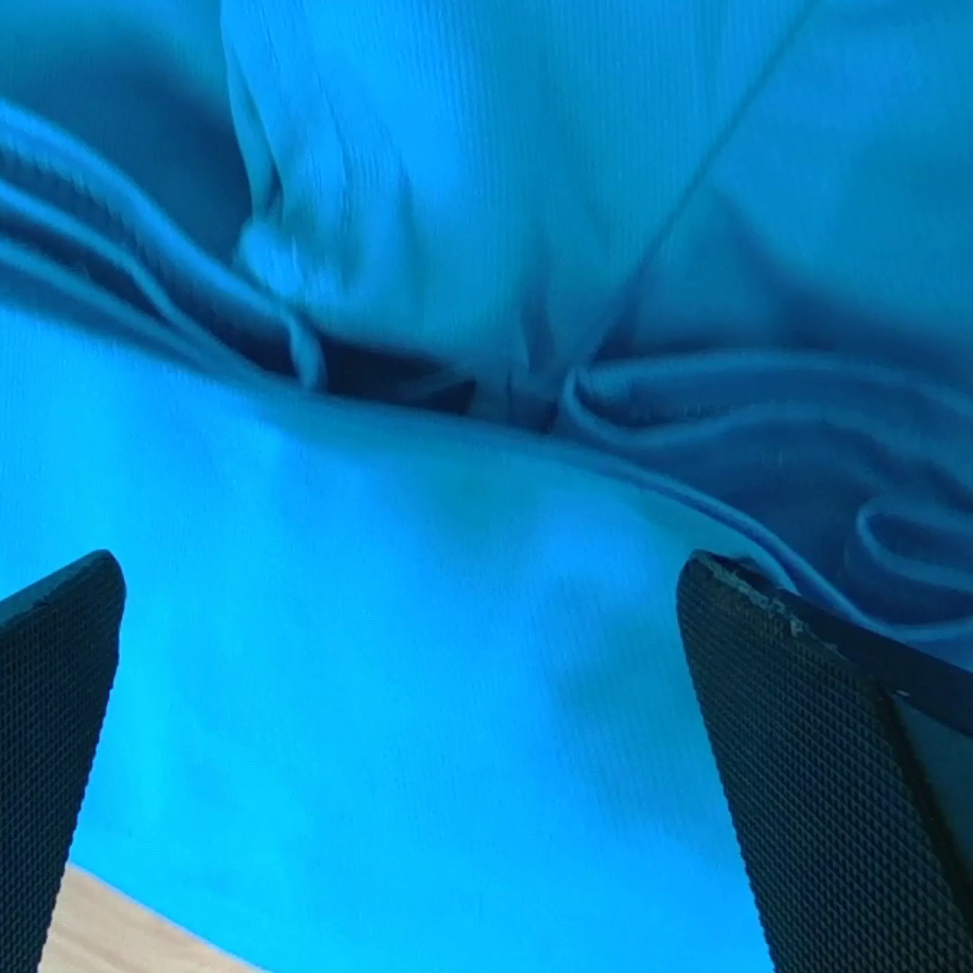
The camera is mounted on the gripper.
### What's the camera depth reading for the cloth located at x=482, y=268? Report lengths in centimetres. No need to be exact. Answer in a sentence.
The distance between the lens and the cloth is 14 cm.

### Is the cloth located at the right of the gripper, in this picture? Write 1 for yes and 0 for no.
1

